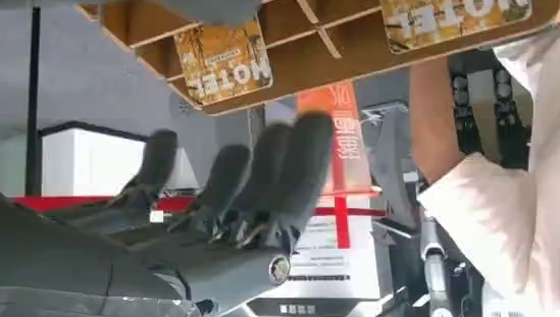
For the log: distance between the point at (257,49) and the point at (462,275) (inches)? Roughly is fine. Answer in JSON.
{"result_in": 76}

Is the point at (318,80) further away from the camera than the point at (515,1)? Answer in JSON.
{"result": true}

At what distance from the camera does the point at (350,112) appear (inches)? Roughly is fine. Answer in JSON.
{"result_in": 19}

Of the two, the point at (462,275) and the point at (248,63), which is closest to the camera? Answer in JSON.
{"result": "point at (248,63)"}

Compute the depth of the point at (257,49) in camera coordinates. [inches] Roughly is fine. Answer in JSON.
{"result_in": 9}

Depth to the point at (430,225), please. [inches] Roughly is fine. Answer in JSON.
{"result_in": 77}

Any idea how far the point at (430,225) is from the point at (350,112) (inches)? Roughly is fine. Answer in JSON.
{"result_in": 64}

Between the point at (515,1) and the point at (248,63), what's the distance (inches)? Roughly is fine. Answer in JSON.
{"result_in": 5}

